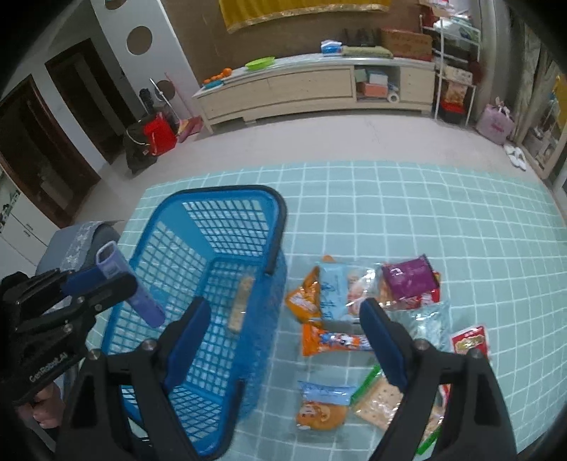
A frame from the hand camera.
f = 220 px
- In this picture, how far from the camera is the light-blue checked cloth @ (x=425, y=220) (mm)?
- It's roughly 271 millimetres from the lens.
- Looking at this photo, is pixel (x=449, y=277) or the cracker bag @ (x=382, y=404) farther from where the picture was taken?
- It would be pixel (x=449, y=277).
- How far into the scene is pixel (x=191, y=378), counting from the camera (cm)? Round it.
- 24 centimetres from the camera.
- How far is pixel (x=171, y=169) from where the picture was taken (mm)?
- It's about 1365 millimetres away.
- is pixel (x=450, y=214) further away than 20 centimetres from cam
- Yes
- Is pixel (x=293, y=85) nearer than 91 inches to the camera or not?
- Yes
